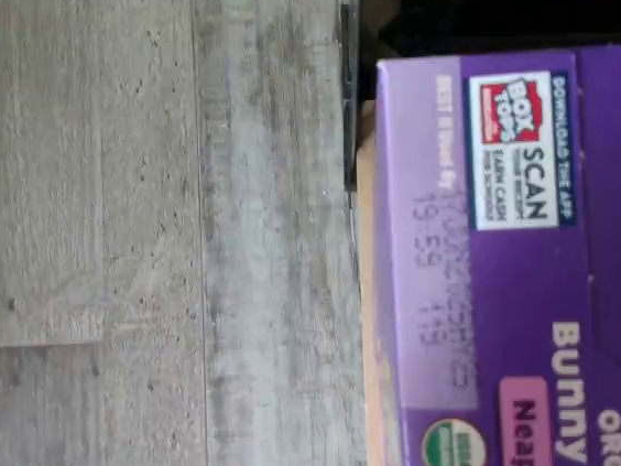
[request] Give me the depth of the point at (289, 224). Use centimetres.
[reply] 38.5 cm
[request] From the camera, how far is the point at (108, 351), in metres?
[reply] 0.382 m
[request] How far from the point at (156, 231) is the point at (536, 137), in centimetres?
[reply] 31.0 cm
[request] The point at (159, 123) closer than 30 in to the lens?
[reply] yes
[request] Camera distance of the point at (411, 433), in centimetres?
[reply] 10.4 cm
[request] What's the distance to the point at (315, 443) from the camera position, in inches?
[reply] 14.7 in
